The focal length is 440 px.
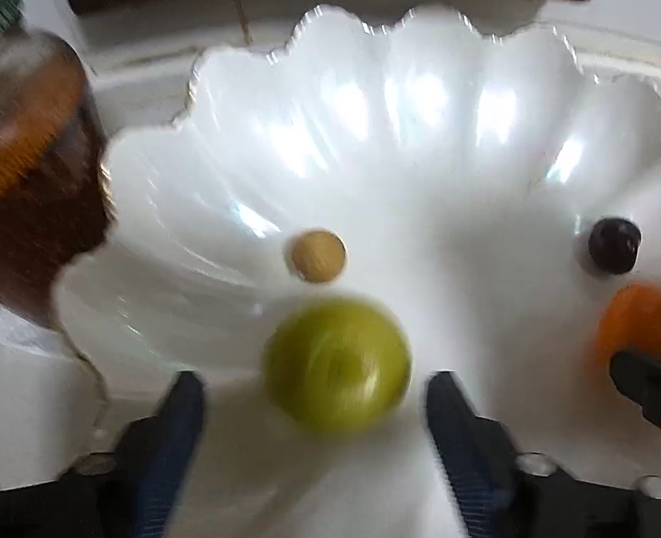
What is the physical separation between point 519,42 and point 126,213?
209mm

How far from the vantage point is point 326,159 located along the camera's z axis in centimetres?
21.0

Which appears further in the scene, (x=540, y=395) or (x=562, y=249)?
(x=562, y=249)

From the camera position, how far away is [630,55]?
224mm

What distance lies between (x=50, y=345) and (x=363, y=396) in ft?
0.531

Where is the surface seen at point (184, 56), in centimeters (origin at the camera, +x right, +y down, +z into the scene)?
(-8.7, -12.8, 23.2)

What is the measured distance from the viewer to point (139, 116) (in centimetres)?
24.9

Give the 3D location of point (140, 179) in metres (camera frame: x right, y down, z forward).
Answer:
(-0.072, -0.034, 0.154)

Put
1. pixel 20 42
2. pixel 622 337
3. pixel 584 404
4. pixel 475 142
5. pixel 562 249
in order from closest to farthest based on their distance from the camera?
pixel 20 42 < pixel 622 337 < pixel 584 404 < pixel 562 249 < pixel 475 142

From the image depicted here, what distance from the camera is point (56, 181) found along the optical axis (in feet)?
0.420

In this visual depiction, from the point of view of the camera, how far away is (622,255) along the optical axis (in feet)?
0.560

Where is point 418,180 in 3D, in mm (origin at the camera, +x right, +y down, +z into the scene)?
(45, -45, 217)

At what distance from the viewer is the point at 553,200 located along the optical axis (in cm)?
20.7

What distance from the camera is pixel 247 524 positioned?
0.112m

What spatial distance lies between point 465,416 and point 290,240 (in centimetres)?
12.4

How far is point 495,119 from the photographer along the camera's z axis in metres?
0.219

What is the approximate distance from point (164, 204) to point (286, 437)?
100mm

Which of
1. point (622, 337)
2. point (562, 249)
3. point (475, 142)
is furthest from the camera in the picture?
point (475, 142)

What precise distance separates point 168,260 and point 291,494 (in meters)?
0.097

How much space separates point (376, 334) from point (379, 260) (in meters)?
0.072

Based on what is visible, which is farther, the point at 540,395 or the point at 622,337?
the point at 540,395

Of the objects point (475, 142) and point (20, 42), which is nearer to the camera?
point (20, 42)

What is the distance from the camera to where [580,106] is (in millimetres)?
197
